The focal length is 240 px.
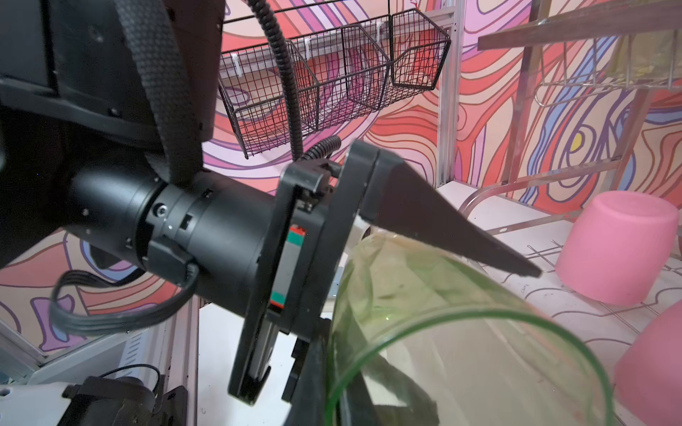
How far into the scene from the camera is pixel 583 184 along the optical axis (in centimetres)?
45.8

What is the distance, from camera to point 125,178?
0.102m

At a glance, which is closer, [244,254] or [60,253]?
[244,254]

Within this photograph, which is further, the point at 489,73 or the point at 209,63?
the point at 489,73

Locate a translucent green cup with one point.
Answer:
(460, 332)

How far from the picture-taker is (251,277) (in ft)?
0.306

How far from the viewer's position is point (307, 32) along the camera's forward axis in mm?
441

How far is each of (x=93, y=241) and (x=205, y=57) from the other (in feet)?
0.294

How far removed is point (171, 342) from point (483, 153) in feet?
2.610

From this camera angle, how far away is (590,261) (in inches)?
10.64

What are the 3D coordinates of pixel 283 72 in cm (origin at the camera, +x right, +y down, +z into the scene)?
(-2.1, -6.4, 11.8)

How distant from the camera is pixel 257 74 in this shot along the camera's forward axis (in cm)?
41.4

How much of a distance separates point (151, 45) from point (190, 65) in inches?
0.66

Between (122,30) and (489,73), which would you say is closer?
(122,30)

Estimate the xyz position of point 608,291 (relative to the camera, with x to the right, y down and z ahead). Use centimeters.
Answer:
(31.7, 8.4, 26.8)

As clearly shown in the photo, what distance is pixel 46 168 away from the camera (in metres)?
0.098

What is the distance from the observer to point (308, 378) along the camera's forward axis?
0.070 metres

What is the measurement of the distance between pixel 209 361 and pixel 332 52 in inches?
21.74
